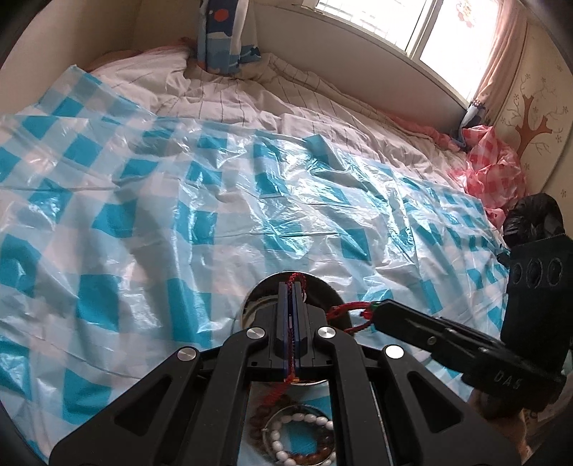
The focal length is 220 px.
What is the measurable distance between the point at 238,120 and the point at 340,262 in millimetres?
404

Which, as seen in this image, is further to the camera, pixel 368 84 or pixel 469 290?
pixel 368 84

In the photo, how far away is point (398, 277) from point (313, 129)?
415 mm

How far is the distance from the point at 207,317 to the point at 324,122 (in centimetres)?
60.2

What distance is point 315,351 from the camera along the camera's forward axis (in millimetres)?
73

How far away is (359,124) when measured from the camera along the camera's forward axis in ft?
2.18

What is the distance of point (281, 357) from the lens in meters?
0.07

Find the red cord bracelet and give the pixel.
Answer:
(346, 310)

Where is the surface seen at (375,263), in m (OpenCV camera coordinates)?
(0.131, 0.043, 0.301)

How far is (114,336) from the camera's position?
12.9cm

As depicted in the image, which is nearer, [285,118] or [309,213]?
[309,213]

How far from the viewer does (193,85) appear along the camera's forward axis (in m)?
0.52

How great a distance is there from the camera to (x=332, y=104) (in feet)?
2.37

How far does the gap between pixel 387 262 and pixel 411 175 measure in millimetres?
471

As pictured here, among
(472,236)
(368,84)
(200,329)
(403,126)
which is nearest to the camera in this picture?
(200,329)

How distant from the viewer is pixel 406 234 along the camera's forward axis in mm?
347

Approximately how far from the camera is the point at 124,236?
0.20m

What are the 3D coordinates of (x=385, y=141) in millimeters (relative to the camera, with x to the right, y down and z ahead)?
(352, -323, 669)

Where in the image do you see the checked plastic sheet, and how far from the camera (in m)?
(178,222), 0.218 m
